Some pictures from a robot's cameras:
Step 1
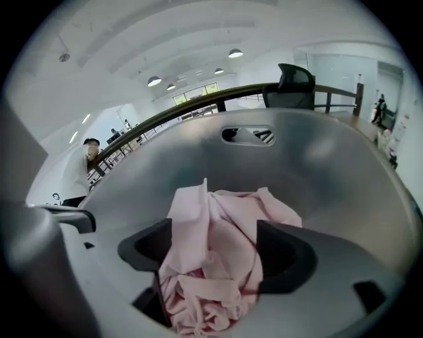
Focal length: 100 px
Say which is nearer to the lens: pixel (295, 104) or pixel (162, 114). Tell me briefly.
I'd say pixel (295, 104).
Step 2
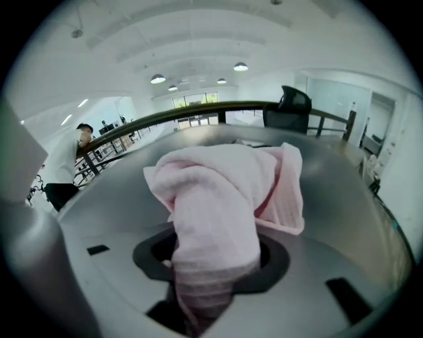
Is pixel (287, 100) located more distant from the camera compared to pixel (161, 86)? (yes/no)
no
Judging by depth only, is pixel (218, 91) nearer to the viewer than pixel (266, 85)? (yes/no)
no
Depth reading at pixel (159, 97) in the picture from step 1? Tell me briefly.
That's 417.2 centimetres.
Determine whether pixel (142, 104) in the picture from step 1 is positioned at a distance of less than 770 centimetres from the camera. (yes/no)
yes
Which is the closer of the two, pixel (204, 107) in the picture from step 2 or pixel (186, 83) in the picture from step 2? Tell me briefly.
Pixel (204, 107) in the picture from step 2.
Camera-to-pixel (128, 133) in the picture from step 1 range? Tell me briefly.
Somewhere near 58.3 centimetres.
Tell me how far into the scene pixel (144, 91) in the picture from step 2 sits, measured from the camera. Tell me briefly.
Pixel (144, 91) in the picture from step 2 sits about 319.3 centimetres away.
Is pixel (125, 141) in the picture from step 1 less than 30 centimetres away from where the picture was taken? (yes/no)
no
